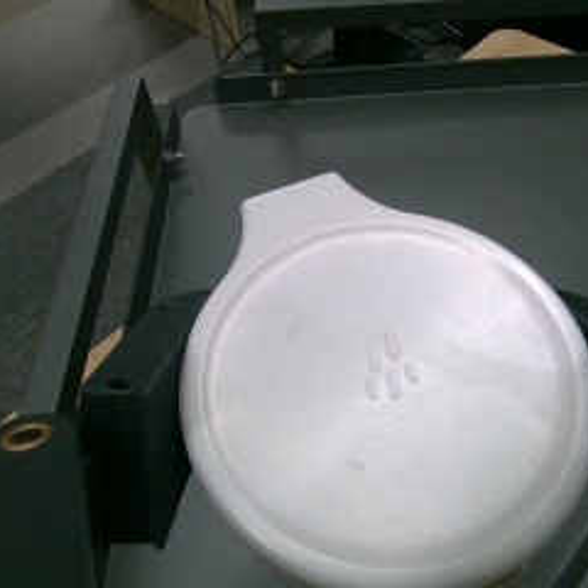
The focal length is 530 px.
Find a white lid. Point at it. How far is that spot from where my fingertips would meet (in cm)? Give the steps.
Where the fingertips would meet: pixel (361, 330), depth: about 11.4 cm
White lid: pixel (390, 407), depth: about 8.0 cm
Ahead = object depth - fingertip depth = 8.0 - 11.4 = -3.4 cm
Right of the fingertips: about 0.2 cm
Down from the fingertips: about 1.0 cm
Distance = sqrt(ahead^2 + right^2 + down^2) = sqrt((-3.4)^2 + 0.2^2 + 1.0^2) = 3.5 cm
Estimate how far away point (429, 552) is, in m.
0.070
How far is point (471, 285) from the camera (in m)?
0.091
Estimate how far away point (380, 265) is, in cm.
9.2
